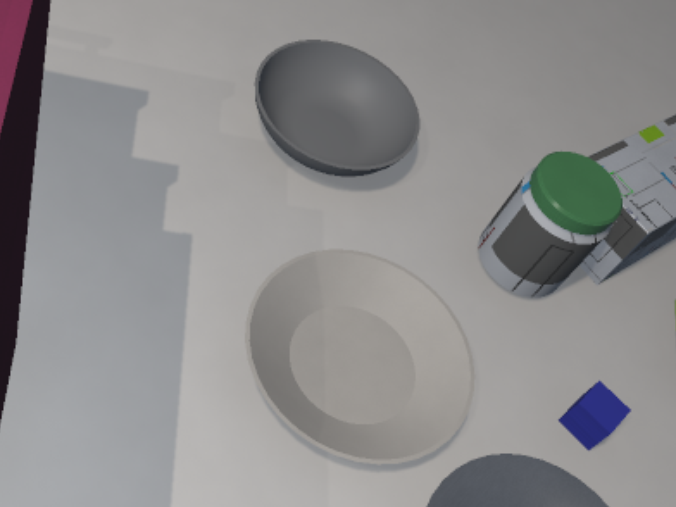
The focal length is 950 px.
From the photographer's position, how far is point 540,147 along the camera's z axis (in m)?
0.83

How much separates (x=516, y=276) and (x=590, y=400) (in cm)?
10.5

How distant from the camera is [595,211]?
65.8cm

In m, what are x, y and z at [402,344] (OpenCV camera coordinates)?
(0.044, 0.062, 0.659)

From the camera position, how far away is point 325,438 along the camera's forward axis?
0.58 meters

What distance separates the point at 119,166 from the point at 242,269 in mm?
117

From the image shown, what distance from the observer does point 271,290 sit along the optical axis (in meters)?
0.63

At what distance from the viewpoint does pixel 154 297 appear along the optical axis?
0.62 meters

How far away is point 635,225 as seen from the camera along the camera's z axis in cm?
70.6

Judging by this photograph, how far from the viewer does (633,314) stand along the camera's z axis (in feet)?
2.46

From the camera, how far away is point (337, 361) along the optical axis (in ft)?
2.08

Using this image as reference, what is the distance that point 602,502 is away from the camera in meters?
0.62

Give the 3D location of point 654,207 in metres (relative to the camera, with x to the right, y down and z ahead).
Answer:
(0.234, -0.034, 0.718)

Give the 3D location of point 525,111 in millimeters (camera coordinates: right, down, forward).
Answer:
(164, -125, 849)
